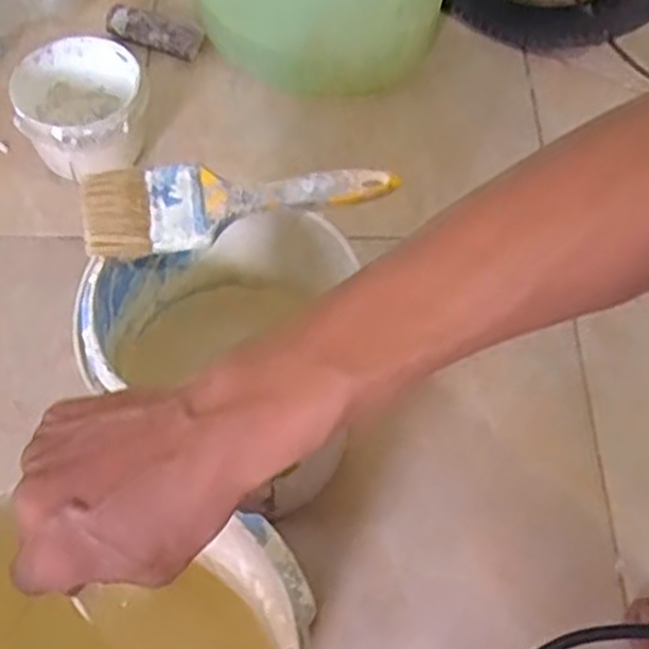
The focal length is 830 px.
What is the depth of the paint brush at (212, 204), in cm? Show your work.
Edges: (82, 216), (400, 183)
True size across the view: about 20.2 cm
Apparent size = sqrt((400 - 82)^2 + (216 - 183)^2) = 320 px
Depth = focal length * true size / apparent size = 830 * 20.2 / 320 = 52.4 cm
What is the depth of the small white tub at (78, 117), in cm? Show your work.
Edges: (78, 35), (78, 182)
True size across the view: about 13.5 cm
Apparent size = 182 - 35 = 147 px
Depth = focal length * true size / apparent size = 830 * 13.5 / 147 = 76.2 cm
